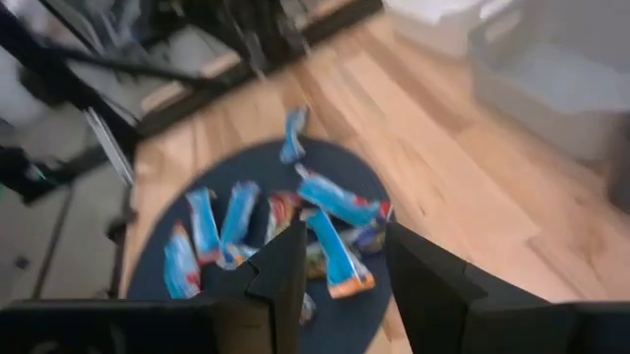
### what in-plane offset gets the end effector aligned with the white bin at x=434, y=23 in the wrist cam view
15.7 cm right, 10.6 cm up.

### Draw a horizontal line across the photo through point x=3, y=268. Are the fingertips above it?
Yes.

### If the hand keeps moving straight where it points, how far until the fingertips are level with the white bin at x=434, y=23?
40.7 cm.

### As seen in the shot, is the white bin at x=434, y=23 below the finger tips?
No.

